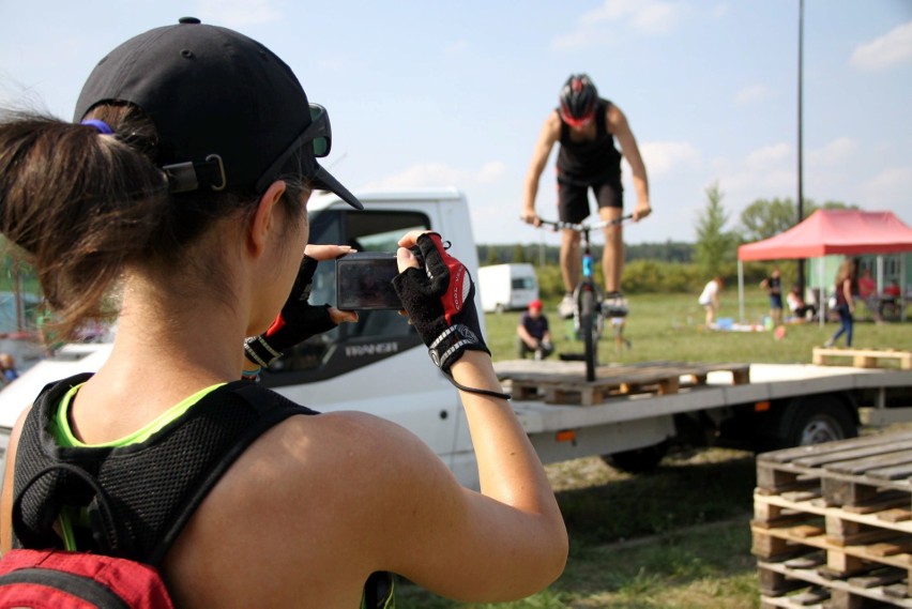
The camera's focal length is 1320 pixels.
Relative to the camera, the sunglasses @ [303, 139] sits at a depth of 1.18 m.
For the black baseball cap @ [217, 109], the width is 0.14 m.
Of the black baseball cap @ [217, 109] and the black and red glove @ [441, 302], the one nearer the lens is the black baseball cap.
